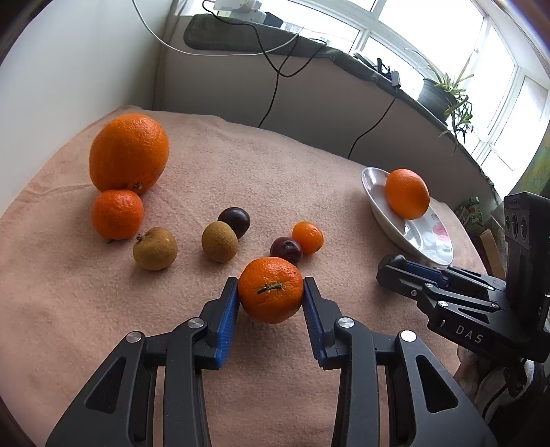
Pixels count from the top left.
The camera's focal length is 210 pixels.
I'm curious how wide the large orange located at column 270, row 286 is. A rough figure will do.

Something like 3 cm.

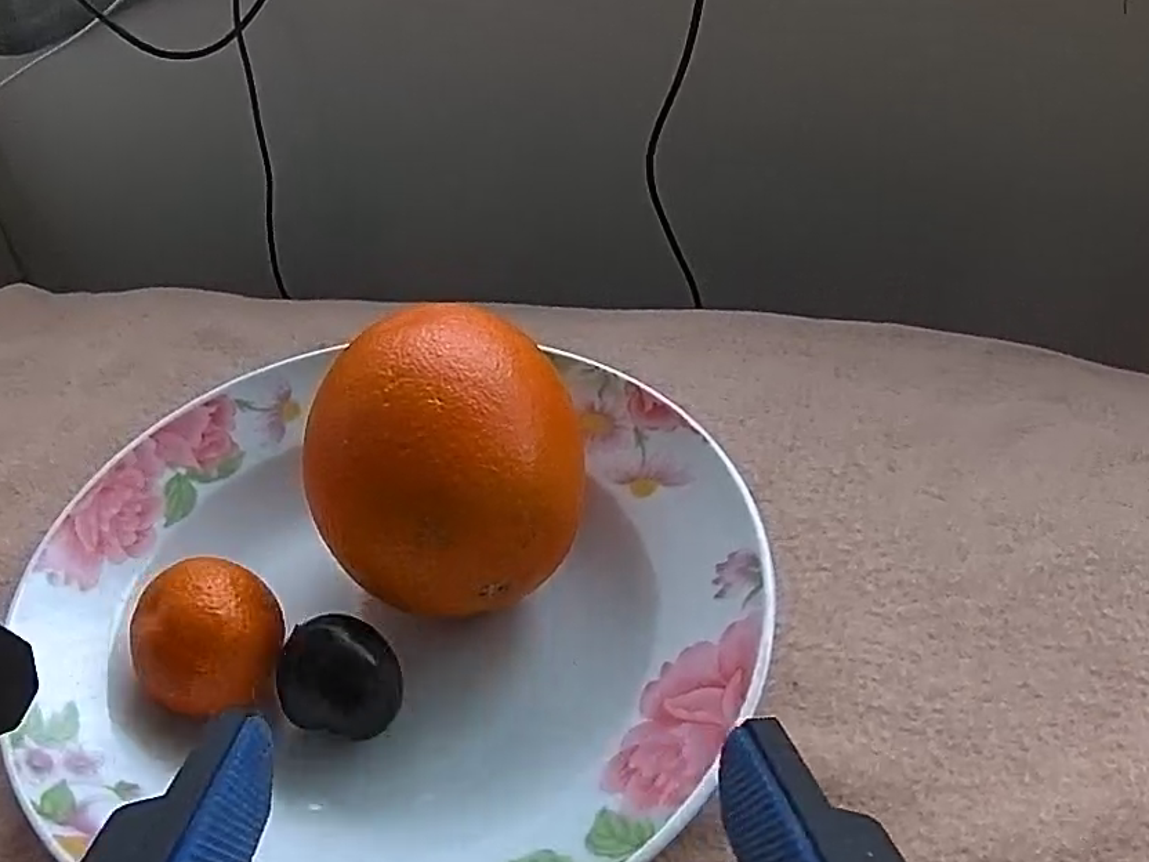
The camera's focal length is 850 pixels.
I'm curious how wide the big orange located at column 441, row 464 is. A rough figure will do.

Something like 6 cm.

